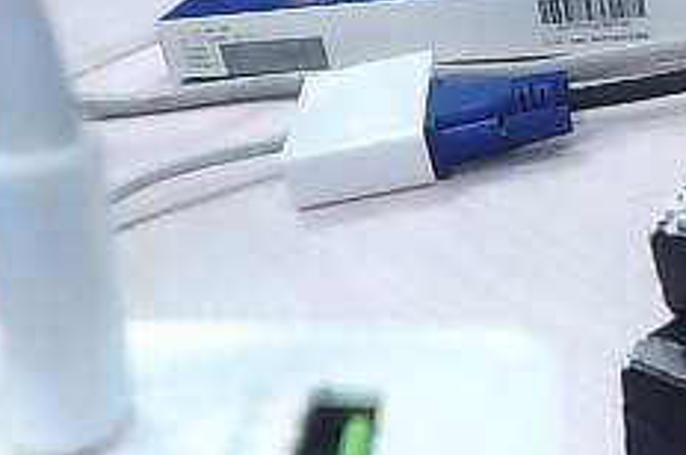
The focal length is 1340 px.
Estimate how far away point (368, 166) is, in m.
0.349
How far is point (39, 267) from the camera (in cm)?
7.1
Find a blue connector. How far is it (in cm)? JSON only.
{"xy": [477, 113], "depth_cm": 35.0}
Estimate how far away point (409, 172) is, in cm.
34.8
